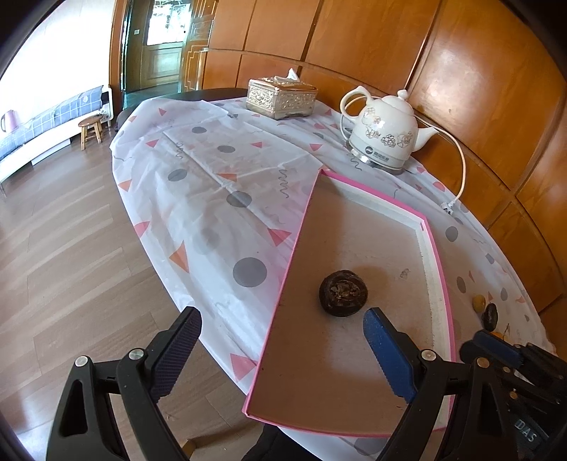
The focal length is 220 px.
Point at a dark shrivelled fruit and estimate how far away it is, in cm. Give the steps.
Location: (342, 293)
Opposite edges: (329, 274), (355, 313)
Size in the image = √((355 - 329)² + (313 - 274)²) = 47 px
True size ≈ 4.1 cm
Depth = focal length × true size / size in the image = 220 × 4.1 / 47 = 19.2 cm
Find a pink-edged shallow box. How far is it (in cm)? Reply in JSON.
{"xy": [354, 354], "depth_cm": 16.5}
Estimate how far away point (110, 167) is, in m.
1.040
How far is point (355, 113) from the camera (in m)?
0.534
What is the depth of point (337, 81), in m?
0.530
